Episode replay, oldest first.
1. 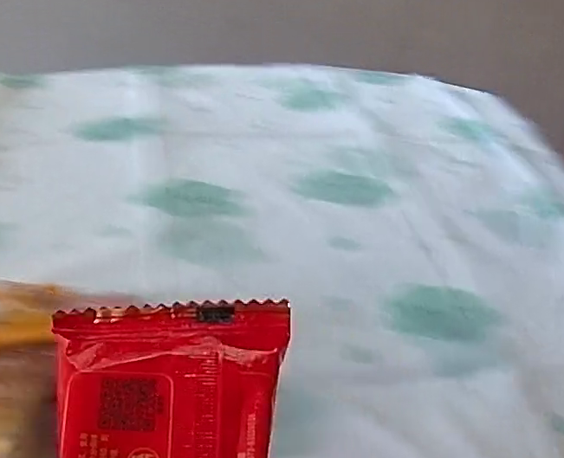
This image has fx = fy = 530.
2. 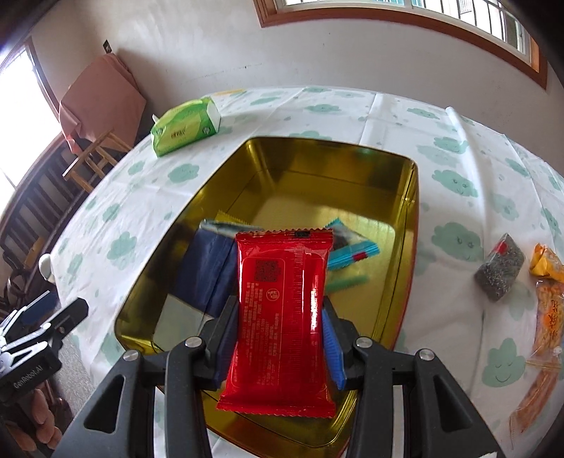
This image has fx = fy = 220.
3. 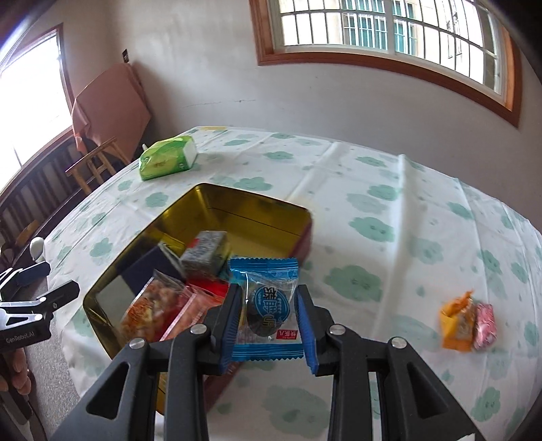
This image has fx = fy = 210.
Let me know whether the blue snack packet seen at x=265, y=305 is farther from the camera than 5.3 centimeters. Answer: yes
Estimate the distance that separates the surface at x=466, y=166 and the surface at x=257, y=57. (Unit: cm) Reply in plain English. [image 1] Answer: 84.5 centimeters or so.
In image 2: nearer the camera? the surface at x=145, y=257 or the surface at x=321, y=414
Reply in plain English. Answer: the surface at x=321, y=414
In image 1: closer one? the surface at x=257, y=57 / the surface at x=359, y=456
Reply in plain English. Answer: The surface at x=359, y=456, by the look of it.
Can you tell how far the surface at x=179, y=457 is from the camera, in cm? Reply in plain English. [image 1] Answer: The surface at x=179, y=457 sits about 10.4 centimeters away.
